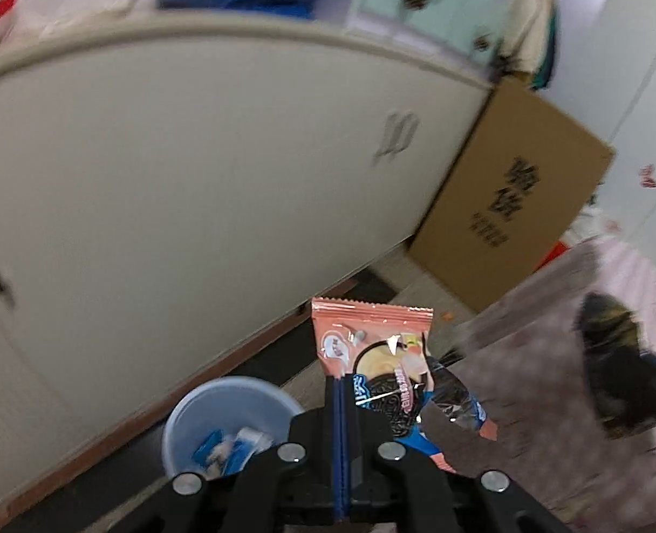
[request] Distance from pixel column 384, row 311 to pixel column 69, row 307? Use cm. Return JSON.
[reply] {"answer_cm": 40.0}
[request] Distance from pixel column 343, row 452 to pixel column 334, row 53? Use cm. Return JSON.
[reply] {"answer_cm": 48.5}
[request] Distance from pixel column 168, row 449 to pixel column 122, row 158? Use cm. Return JSON.
[reply] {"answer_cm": 40.8}
